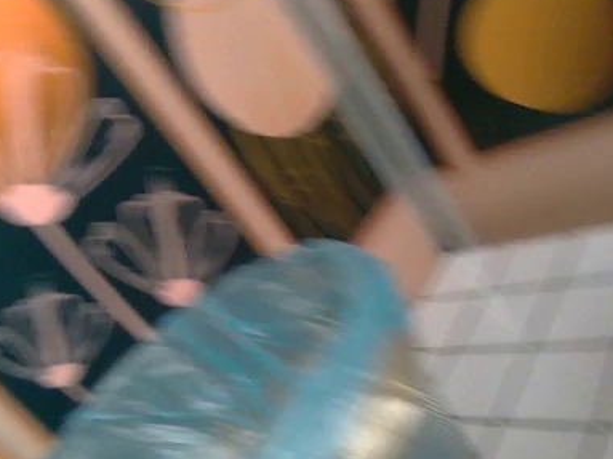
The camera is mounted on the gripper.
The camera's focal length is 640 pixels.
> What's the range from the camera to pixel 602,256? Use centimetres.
About 71.1cm
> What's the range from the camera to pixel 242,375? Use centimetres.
About 48.7cm
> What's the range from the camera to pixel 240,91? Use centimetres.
About 77.6cm
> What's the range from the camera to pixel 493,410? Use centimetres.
About 61.5cm
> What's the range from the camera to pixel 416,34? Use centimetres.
About 80.4cm
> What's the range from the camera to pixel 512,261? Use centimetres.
About 81.0cm
